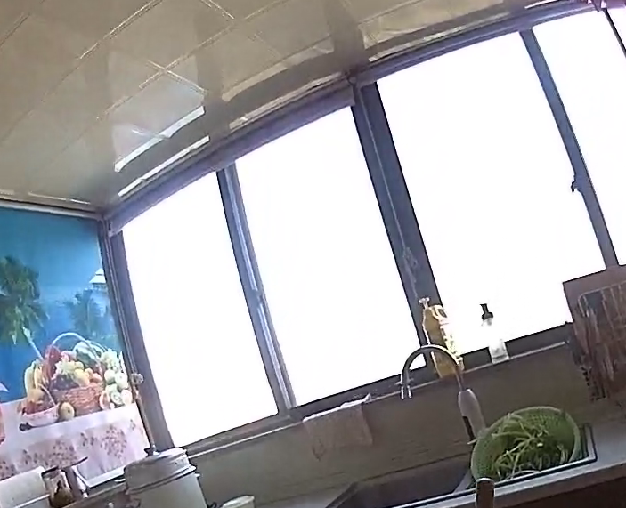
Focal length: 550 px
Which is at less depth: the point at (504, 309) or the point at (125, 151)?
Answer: The point at (504, 309)
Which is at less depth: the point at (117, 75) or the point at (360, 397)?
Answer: The point at (117, 75)
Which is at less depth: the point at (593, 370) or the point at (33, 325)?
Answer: The point at (593, 370)
